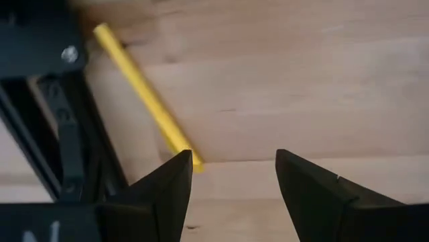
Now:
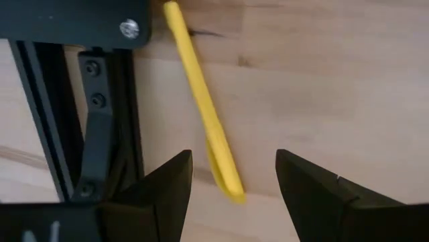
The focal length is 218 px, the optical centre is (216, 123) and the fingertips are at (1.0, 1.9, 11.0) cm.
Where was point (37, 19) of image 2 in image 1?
out of view
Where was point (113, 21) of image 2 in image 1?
[55, 50]
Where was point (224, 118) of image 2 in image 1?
[170, 108]
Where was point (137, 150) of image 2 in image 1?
[108, 147]
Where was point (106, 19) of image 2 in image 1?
[49, 51]
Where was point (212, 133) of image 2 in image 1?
[163, 123]
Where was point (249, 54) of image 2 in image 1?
[173, 52]
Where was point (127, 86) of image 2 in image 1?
[84, 98]
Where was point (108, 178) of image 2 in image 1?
[86, 174]
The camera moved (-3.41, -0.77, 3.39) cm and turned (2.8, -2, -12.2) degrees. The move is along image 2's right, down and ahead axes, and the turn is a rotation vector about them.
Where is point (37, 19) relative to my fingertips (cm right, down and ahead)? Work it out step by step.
Same point in image 1: out of view, so can't triangulate
Depth ≈ 11.6 cm
Right of the camera = (x - centre x) * depth / focal length = (37 - 216) * 11.6 / 218 = -9.5 cm
Down from the camera = (y - centre y) * depth / focal length = (19 - 123) * 11.6 / 218 = -5.5 cm
Offset = (right, down, depth) - fingertips = (-9.5, -5.5, 11.6) - (1.0, 1.9, 11.0) = (-10.5, -7.4, 0.6) cm
Between the fingers? no
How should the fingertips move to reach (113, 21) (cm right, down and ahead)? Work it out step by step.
Same point in image 1: (55, 50)
Lens distortion: small
With the camera's turn undone = (55, 50) rotated by (-2.8, 2, 12.2) degrees = (86, 33)
Shift in x = 86 - 113 = -27 px
Pixels from centre = 86 - 216 = -130 px
Depth = (focal length * move right - pixels from centre * move ahead) / shift = (218 * (-3.41) - (-130) * 3.39) / (-27) = (-743.38 - (-440.7)) / (-27) = -302.68 / (-27) = 11.2 cm
Right of the camera = (x - centre x) * depth / focal length = (113 - 216) * 11.2 / 218 = -5.3 cm
Down from the camera = (y - centre y) * depth / focal length = (21 - 123) * 11.2 / 218 = -5.2 cm
Offset = (right, down, depth) - fingertips = (-5.3, -5.2, 11.2) - (1.0, 1.9, 11.0) = (-6.3, -7.1, 0.2) cm
Between the fingers? no
